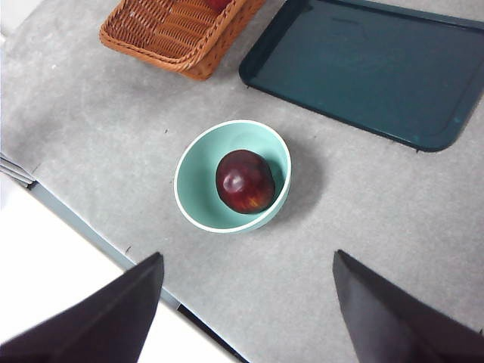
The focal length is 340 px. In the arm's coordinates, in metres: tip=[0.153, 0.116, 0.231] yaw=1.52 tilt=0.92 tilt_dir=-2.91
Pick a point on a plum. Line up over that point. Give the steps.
Plum: pixel (243, 182)
Where the gripper would land: (330, 323)
Offset right in the image ≈ -0.059 m
Offset up in the image ≈ 0.117 m
Image right, in the arm's axes = (cos(yaw), sin(yaw)) = (cos(1.52), sin(1.52)) = (0.051, 0.999)
Image up, in the arm's axes = (-sin(yaw), cos(yaw)) = (-0.999, 0.051)
Move = offset right × image right + offset up × image up = -0.059 × (0.051, 0.999) + 0.117 × (-0.999, 0.051) = (-0.120, -0.053) m
New position = tip + move = (0.153, 0.116) + (-0.120, -0.053) = (0.033, 0.063) m
Length of the move = √((-0.120)² + (-0.053)²) = 0.131 m
Lined up before moving (within 0.02 m)? 0.131 ≥ 0.02, so no
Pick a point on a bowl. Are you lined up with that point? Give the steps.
Bowl: pixel (198, 178)
Where the gripper would land: (330, 323)
Offset right in the image ≈ -0.123 m
Offset up in the image ≈ 0.148 m
Image right, in the arm's axes = (cos(yaw), sin(yaw)) = (cos(1.52), sin(1.52)) = (0.051, 0.999)
Image up, in the arm's axes = (-sin(yaw), cos(yaw)) = (-0.999, 0.051)
Move = offset right × image right + offset up × image up = -0.123 × (0.051, 0.999) + 0.148 × (-0.999, 0.051) = (-0.154, -0.115) m
New position = tip + move = (0.153, 0.116) + (-0.154, -0.115) = (-0.001, 0.001) m
Length of the move = √((-0.154)² + (-0.115)²) = 0.192 m
Lined up (within 0.02 m)? 0.192 ≥ 0.02, so no
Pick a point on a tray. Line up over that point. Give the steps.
Tray: pixel (363, 68)
Where the gripper would land: (330, 323)
Offset right in the image ≈ 0.068 m
Offset up in the image ≈ 0.267 m
Image right, in the arm's axes = (cos(yaw), sin(yaw)) = (cos(1.52), sin(1.52)) = (0.051, 0.999)
Image up, in the arm's axes = (-sin(yaw), cos(yaw)) = (-0.999, 0.051)
Move = offset right × image right + offset up × image up = 0.068 × (0.051, 0.999) + 0.267 × (-0.999, 0.051) = (-0.263, 0.082) m
New position = tip + move = (0.153, 0.116) + (-0.263, 0.082) = (-0.110, 0.198) m
Length of the move = √((-0.263)² + 0.082²) = 0.275 m
Lined up before moving (within 0.02 m)? 0.275 ≥ 0.02, so no
